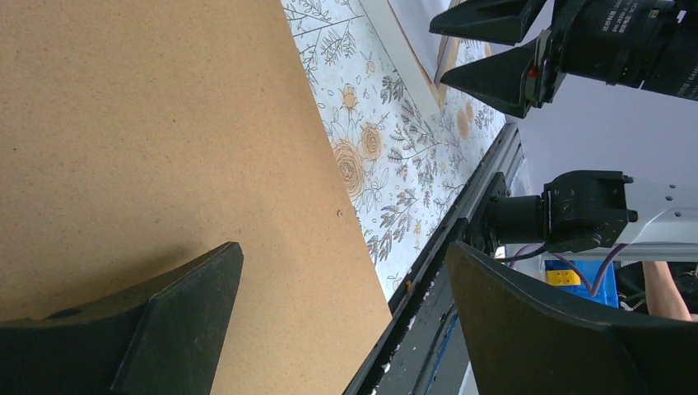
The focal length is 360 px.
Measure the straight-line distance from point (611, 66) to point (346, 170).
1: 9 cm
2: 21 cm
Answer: 2
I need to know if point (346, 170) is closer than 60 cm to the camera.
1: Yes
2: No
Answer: 1
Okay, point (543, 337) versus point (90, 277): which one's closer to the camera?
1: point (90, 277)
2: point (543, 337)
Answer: 2
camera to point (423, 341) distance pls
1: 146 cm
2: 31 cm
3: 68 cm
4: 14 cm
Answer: 2
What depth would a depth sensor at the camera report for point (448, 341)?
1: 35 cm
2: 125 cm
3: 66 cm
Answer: 1
